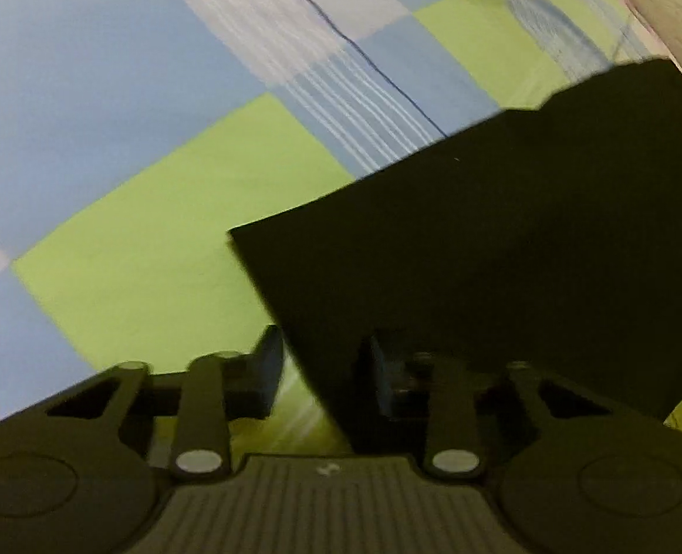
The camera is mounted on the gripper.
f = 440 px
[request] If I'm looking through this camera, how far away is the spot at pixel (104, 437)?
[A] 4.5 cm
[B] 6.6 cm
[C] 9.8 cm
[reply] B
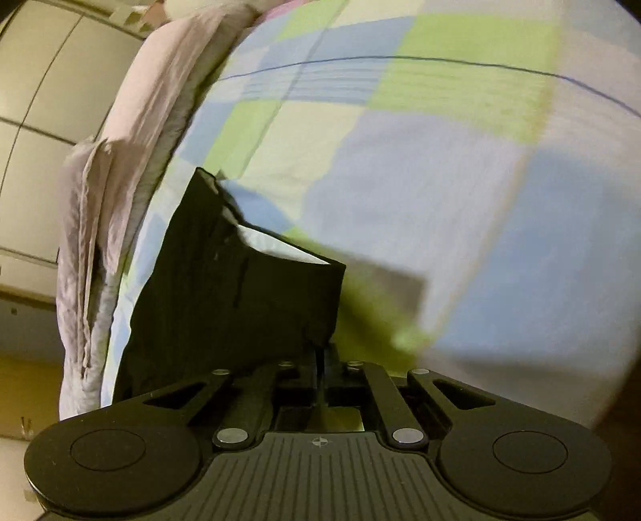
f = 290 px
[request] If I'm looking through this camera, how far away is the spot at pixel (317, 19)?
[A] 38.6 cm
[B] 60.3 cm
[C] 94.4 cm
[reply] A
